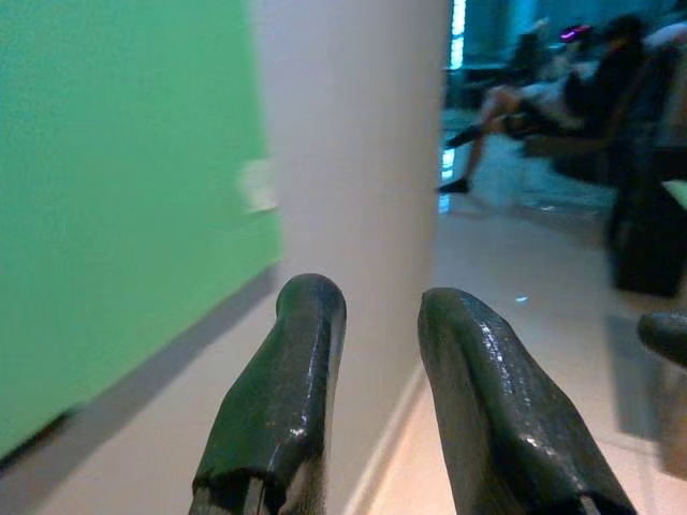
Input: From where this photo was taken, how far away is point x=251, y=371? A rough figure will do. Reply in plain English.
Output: The z-distance from the camera to point x=251, y=371 is 68 millimetres.
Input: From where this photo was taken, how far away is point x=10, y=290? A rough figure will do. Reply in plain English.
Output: The z-distance from the camera to point x=10, y=290 is 205 millimetres.
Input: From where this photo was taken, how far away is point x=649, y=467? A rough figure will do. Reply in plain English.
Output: The z-distance from the camera to point x=649, y=467 is 986 millimetres.
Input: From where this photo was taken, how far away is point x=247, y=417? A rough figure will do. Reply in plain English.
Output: The z-distance from the camera to point x=247, y=417 is 60 millimetres.
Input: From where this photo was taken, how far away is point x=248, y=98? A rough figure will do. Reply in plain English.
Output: The z-distance from the camera to point x=248, y=98 is 335 millimetres.
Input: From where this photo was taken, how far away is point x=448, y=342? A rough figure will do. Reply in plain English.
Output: The z-distance from the camera to point x=448, y=342 is 81 millimetres.
